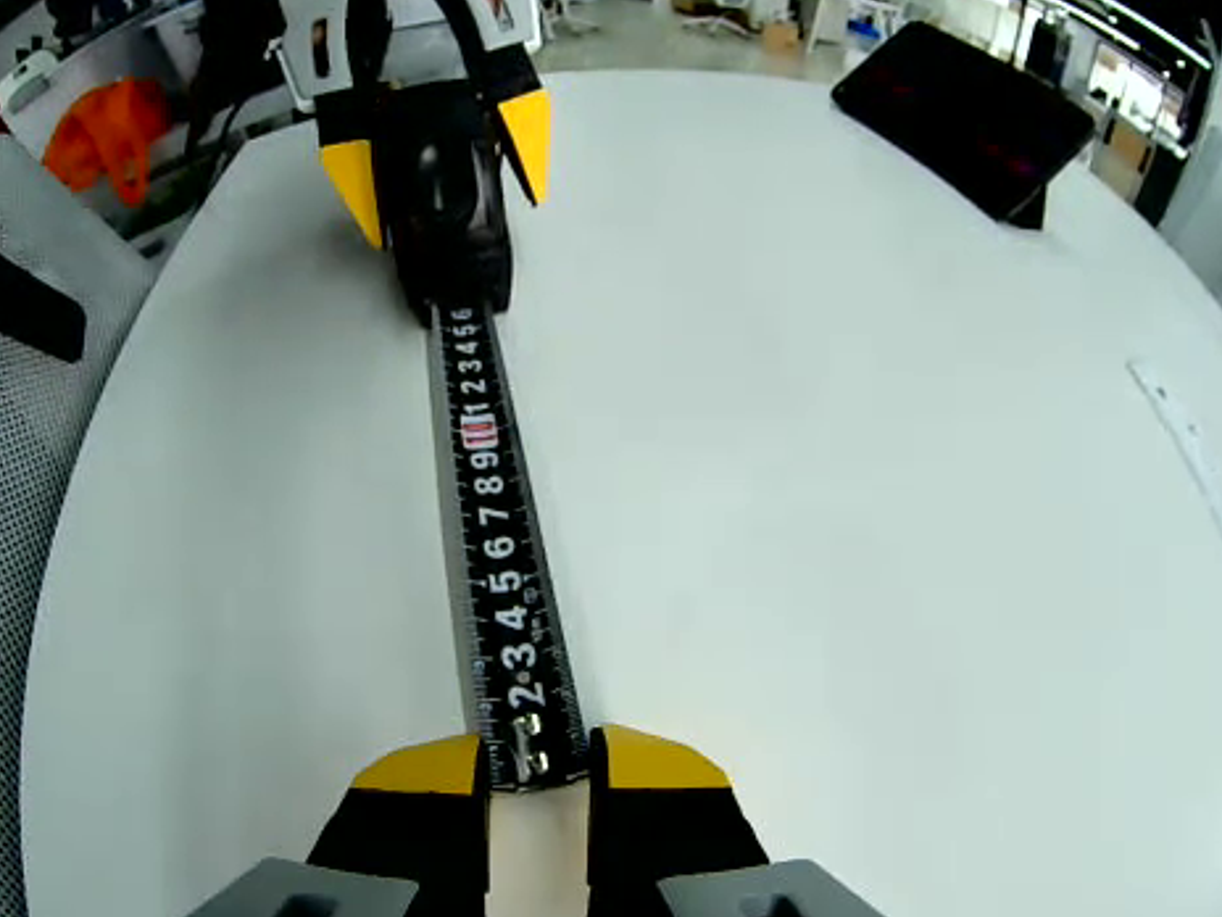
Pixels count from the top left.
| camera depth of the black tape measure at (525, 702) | 11.9cm. |
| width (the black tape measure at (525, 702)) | 2.4cm. |
